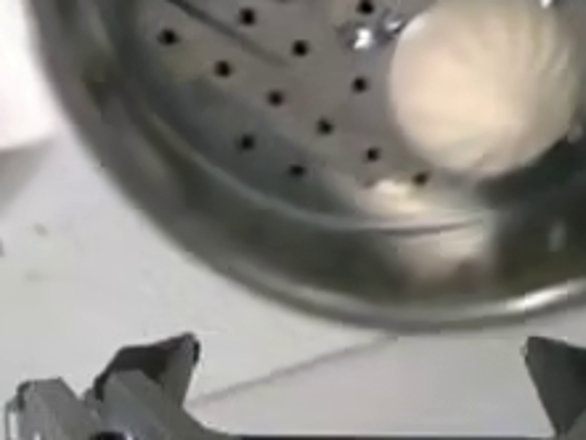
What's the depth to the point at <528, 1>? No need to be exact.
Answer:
I'd say 33 centimeters.
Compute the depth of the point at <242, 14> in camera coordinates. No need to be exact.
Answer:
Estimated at 34 centimeters.
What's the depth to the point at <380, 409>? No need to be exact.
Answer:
Looks like 57 centimeters.
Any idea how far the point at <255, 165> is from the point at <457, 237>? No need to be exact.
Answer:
About 9 centimeters.
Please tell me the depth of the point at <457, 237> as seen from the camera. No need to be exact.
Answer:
The point at <457, 237> sits about 37 centimeters away.
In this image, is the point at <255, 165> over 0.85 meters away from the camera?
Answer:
No.
